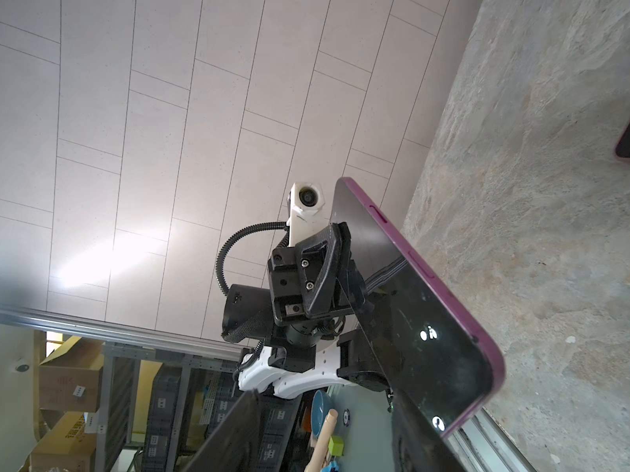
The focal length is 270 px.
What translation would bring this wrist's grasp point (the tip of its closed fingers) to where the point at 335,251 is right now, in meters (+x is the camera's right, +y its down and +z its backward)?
(0.015, -0.045, -0.109)

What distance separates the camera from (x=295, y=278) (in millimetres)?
258

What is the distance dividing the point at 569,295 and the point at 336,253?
269mm

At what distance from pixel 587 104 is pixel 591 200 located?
0.371 ft

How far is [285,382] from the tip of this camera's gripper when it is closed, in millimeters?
442

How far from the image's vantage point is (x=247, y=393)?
88 mm

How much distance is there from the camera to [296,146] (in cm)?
66.5

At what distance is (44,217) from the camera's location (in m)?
0.640

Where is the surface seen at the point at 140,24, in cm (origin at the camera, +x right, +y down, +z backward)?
(-36.2, -41.0, -58.9)

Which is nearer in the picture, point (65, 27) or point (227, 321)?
point (227, 321)

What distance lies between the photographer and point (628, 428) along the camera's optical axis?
20.5 centimetres

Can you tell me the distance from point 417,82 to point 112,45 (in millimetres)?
675

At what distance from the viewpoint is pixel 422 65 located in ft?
2.134

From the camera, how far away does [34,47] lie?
0.579 meters

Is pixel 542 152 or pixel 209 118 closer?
pixel 542 152

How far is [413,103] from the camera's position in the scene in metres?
0.668

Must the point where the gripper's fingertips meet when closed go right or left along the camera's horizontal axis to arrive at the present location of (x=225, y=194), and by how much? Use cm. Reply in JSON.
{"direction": "left", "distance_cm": 22.4}

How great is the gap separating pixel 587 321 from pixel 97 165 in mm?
891

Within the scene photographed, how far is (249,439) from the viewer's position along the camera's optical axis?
7.6 centimetres

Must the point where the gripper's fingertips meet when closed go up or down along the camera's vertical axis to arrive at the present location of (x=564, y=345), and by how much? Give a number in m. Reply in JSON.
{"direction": "down", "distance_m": 0.050}

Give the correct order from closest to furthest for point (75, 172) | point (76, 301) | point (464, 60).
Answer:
point (464, 60), point (75, 172), point (76, 301)

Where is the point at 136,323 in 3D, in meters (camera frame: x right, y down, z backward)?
(-0.486, 0.224, -0.717)

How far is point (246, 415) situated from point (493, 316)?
0.386m

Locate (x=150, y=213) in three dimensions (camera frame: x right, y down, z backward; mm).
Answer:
(-405, -49, -663)

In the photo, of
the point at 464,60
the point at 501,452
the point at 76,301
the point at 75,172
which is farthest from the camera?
the point at 76,301

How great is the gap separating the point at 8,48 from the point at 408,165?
892 mm

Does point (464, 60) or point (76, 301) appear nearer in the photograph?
point (464, 60)
